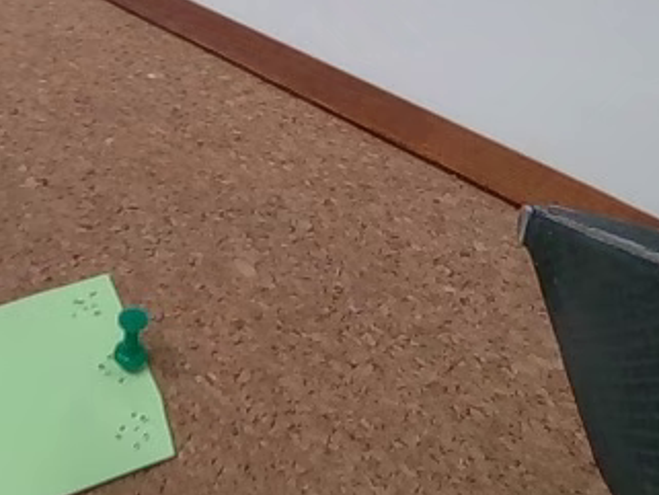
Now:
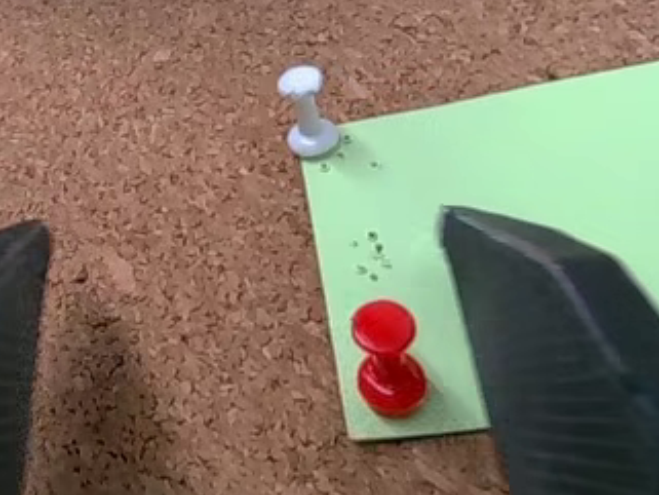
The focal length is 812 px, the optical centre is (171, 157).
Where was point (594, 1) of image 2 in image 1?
[14, 245]
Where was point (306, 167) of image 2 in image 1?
out of view
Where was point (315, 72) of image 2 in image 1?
out of view
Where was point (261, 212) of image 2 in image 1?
out of view
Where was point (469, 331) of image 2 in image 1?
out of view
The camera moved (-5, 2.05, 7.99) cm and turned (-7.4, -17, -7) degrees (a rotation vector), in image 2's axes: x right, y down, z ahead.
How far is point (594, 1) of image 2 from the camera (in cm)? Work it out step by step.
Match in image 1: (14, 245)
Lens distortion: small
Without the rotation = (14, 245) rotated by (7.4, 17, 7) degrees = (254, 134)
Parallax in x = 254 - 594 = -340 px
Pixels from centre = 254 - 171 = 83 px
Depth = (focal length × move right - pixels from centre × move ahead) / parallax = (812 × (-5) - 83 × 7.99) / (-340) = (-4060 - 663.17) / (-340) = -4723.17 / (-340) = 13.9 cm
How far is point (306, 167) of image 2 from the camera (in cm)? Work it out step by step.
Match in image 1: out of view, so can't triangulate
Estimated depth ≈ 12.3 cm
